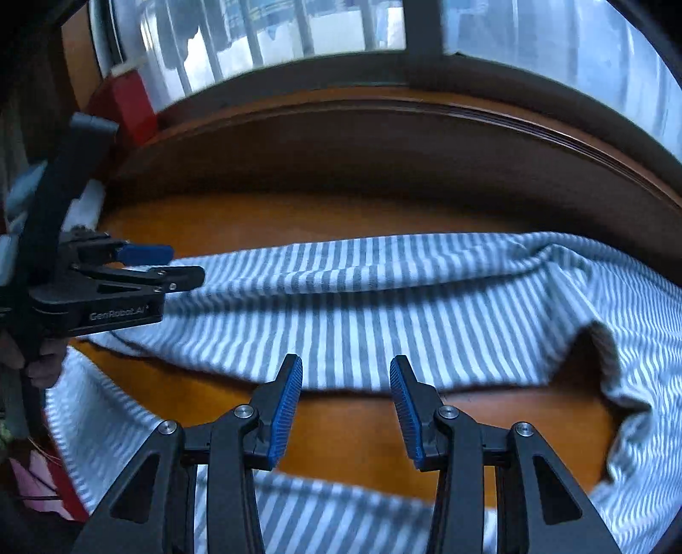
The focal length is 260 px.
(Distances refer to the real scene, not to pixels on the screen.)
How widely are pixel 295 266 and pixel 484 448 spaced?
18.2 cm

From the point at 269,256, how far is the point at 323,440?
0.154 metres

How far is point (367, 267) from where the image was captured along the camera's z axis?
177 millimetres

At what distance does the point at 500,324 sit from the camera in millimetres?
159

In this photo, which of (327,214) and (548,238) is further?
(327,214)

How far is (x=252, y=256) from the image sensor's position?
0.224m

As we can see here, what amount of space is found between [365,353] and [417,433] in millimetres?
90

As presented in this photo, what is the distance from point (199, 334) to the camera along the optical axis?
18.4 centimetres

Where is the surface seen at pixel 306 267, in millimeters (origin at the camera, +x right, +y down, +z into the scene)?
(-27, -16, 207)

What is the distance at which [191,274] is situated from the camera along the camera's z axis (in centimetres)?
16.7

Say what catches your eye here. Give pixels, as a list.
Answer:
- dark raised wooden sill [384,141]
- red box [132,102]

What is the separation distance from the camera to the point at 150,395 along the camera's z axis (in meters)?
0.159

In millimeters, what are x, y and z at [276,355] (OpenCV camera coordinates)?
(-42, 44, 165)

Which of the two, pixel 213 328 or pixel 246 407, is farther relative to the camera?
pixel 213 328

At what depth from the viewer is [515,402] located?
0.128m

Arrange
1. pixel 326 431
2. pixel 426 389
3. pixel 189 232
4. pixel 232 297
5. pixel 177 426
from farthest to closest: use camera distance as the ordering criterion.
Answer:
1. pixel 189 232
2. pixel 232 297
3. pixel 326 431
4. pixel 426 389
5. pixel 177 426

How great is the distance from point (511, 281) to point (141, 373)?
1.045 feet

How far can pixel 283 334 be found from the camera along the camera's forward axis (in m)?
0.176
